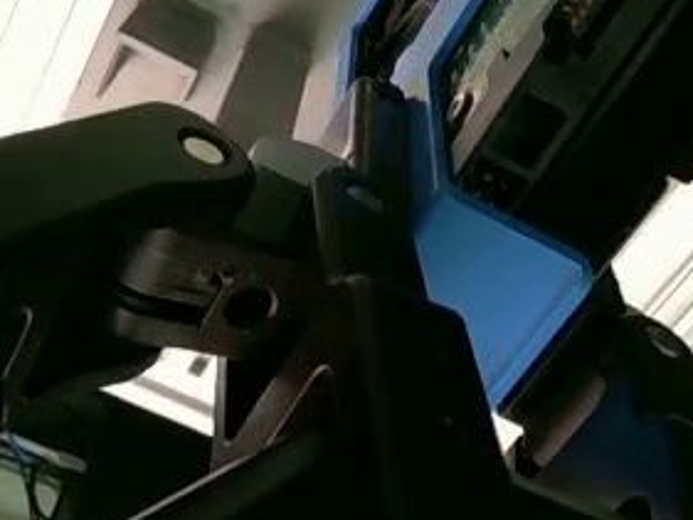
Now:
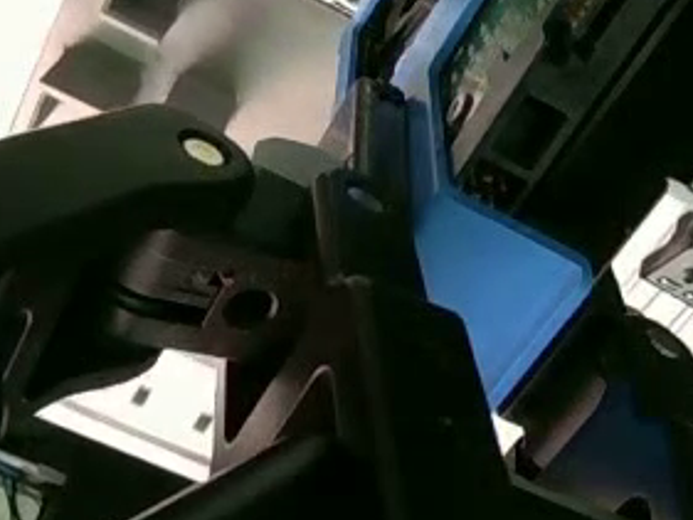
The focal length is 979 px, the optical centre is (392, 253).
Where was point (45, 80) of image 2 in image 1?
[123, 29]
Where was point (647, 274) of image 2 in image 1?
out of view
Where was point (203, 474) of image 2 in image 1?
hidden
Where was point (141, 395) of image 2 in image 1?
[199, 364]
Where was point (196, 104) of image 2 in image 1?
[271, 59]
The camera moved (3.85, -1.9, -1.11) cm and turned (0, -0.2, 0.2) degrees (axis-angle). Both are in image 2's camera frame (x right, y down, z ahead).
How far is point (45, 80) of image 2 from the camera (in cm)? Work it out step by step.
Match in image 1: (123, 29)
Lens distortion: small
Corrected for the turn = (123, 29) rotated by (0, 0.2, -0.2) degrees = (126, 30)
Shift in x = 126 − 45 = 81 px
Pixels from centre = 126 − 392 = -266 px
Depth = (focal length × move right − pixels from centre × move ahead) / shift = (979 × 3.85 − (-266) × (-1.11)) / 81 = (3769.15 − 295.26) / 81 = 3473.89 / 81 = 42.9 cm
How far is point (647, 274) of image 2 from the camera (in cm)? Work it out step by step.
Match in image 1: out of view, so can't triangulate
Estimated depth ≈ 37.6 cm
